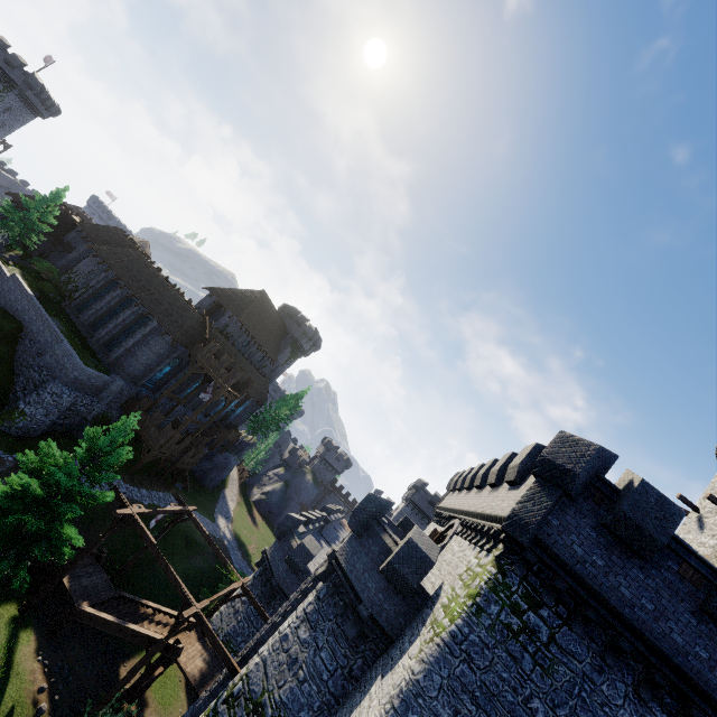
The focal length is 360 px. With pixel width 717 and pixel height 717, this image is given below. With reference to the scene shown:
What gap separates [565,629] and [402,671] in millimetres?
4935

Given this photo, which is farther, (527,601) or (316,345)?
(316,345)

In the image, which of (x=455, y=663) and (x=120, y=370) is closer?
(x=455, y=663)

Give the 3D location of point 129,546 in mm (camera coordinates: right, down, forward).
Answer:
(-17944, 14697, 28078)

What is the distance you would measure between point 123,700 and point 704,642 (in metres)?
22.3

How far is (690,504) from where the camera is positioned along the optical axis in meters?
22.9

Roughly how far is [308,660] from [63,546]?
38.2 ft

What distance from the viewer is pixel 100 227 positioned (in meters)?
44.9

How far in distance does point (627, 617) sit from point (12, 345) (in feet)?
137

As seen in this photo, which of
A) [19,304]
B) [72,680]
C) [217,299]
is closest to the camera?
[72,680]

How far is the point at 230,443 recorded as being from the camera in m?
52.2

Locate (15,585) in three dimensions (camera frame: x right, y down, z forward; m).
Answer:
(-14.40, 9.51, 15.03)

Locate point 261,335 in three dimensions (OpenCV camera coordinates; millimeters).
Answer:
(-13879, -3289, 51344)

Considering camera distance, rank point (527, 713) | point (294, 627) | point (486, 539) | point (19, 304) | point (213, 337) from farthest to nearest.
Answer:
point (213, 337)
point (19, 304)
point (294, 627)
point (486, 539)
point (527, 713)

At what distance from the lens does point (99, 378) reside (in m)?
30.3

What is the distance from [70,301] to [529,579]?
146ft

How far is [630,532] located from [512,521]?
10.2ft

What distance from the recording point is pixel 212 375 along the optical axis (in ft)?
113

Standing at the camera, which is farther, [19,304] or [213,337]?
[213,337]

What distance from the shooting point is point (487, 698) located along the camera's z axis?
32.4 feet

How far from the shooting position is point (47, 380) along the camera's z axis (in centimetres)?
2808

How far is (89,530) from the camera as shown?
25.0 metres

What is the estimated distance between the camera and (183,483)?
43.4 meters
